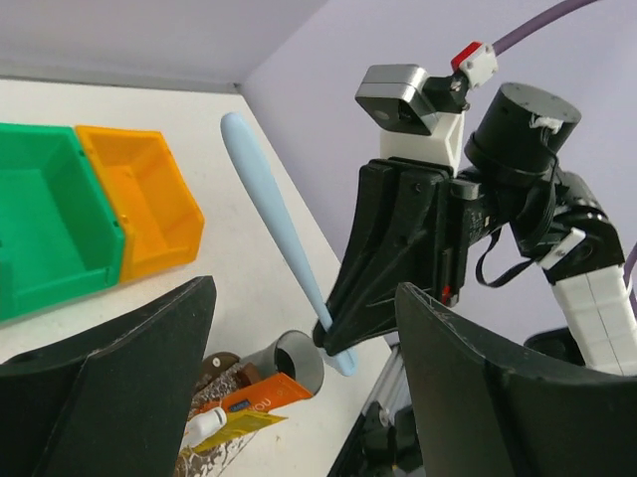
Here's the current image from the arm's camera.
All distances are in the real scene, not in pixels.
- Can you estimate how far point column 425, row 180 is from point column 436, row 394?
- 15.0 centimetres
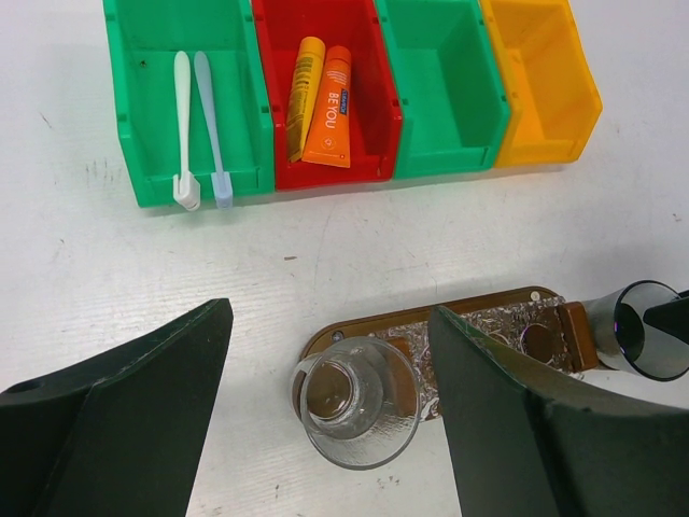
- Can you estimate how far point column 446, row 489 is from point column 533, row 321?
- 18.9 centimetres
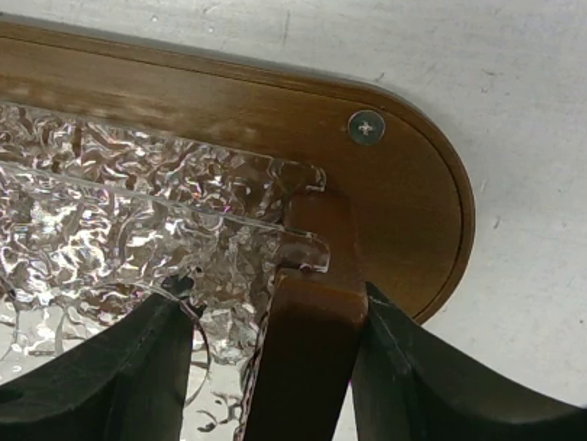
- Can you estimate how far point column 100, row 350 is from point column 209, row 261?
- 3.4 centimetres
